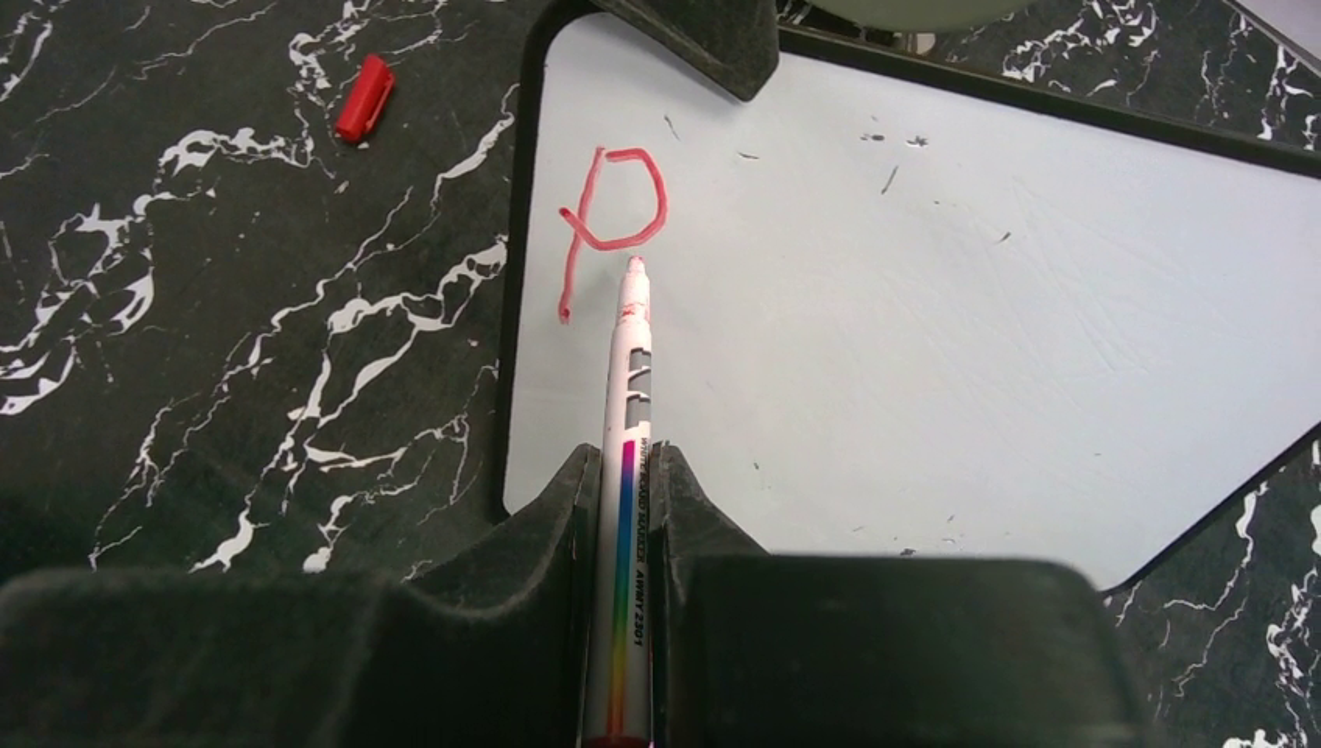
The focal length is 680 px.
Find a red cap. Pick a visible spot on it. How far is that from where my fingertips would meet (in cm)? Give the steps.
Where the fingertips would meet: pixel (626, 461), depth ≈ 14.9 cm
Red cap: pixel (360, 112), depth ≈ 31.9 cm
Forward = object depth - fingertip depth = 31.9 - 14.9 = 17.0 cm
Right of the fingertips ≈ -13.6 cm
Down from the fingertips ≈ -14.6 cm
Total distance = sqrt(forward^2 + right^2 + down^2) = sqrt(17.0^2 + (-13.6)^2 + (-14.6)^2) = 26.2 cm
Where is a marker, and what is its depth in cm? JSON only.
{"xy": [617, 717], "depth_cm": 10.0}
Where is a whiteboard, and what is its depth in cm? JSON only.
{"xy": [988, 292], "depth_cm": 20.9}
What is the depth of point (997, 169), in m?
0.183
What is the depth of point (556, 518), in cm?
9.9
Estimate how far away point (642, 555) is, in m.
0.118
